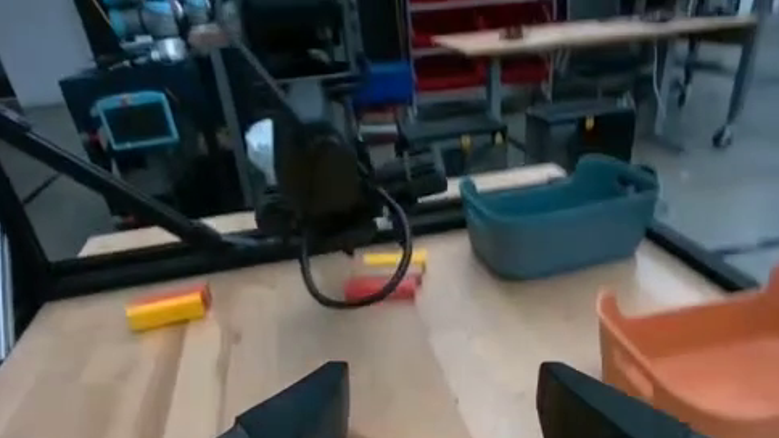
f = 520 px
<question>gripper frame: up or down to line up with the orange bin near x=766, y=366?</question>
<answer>down</answer>
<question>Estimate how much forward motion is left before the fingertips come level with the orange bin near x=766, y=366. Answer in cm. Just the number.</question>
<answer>27.2</answer>
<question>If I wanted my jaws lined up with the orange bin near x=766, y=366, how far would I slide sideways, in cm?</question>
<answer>right 28.5</answer>
